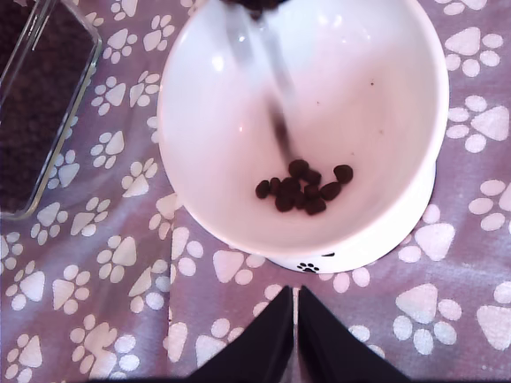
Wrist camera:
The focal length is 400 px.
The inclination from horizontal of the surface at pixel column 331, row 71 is 36°.
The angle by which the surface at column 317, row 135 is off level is 9°.
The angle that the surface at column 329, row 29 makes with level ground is 59°.
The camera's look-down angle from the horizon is 58°.
